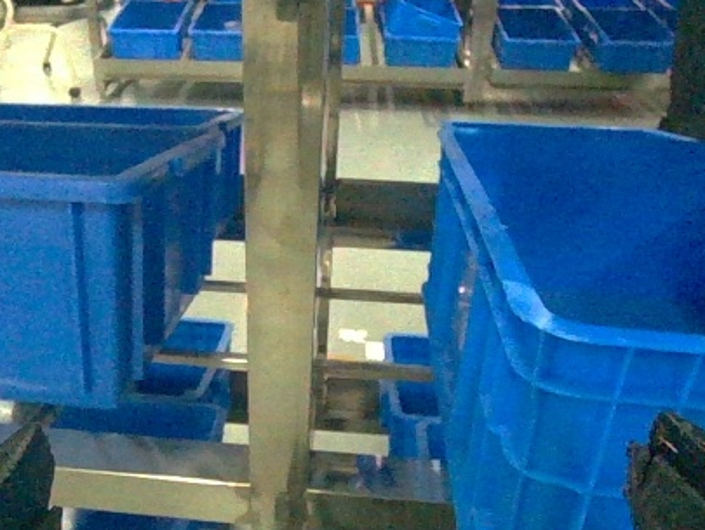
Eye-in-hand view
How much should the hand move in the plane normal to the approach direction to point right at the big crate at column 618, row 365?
124 mm to the right; 100 mm down
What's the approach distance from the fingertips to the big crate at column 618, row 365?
153 mm
